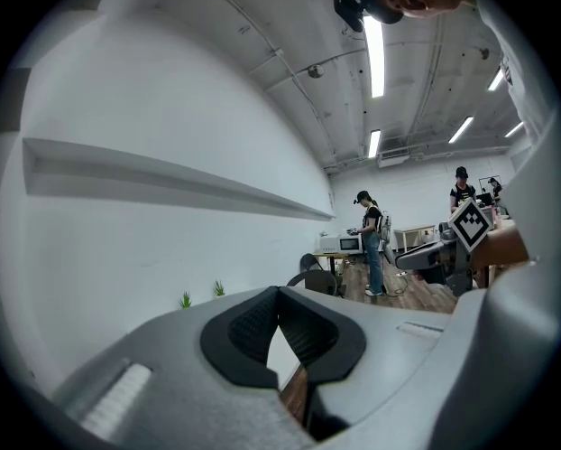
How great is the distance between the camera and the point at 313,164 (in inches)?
113.70

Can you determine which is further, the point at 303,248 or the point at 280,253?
the point at 303,248

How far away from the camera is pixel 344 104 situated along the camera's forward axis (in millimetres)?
1926

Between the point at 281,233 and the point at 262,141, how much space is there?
978 mm

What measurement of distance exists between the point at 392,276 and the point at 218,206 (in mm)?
3154

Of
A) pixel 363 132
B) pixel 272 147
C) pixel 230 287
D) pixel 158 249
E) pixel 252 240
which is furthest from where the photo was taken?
pixel 363 132

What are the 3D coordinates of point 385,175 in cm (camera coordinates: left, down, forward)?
(-365.3, -168.3, 390.9)

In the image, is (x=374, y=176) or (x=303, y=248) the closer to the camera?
(x=303, y=248)

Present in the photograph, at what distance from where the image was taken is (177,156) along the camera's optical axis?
490mm

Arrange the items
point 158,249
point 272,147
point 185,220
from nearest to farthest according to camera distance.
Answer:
point 158,249, point 185,220, point 272,147

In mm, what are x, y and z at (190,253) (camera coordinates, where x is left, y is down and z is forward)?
(488, 158, 656)

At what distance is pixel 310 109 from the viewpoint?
6.310ft

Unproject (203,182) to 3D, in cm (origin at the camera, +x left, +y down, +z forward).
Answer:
(47.6, -25.9, 75.2)

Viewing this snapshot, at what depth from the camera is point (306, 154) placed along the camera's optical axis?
248.5cm

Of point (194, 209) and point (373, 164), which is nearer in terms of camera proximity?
point (194, 209)

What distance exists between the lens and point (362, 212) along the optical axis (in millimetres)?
4267

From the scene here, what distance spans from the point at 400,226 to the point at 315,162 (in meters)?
3.53

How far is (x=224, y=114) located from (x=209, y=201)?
63.5 centimetres

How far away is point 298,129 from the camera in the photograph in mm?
2400

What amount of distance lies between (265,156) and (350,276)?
2.89 meters

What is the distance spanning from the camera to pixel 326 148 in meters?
3.13

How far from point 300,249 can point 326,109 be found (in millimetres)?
2619

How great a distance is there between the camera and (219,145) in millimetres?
714
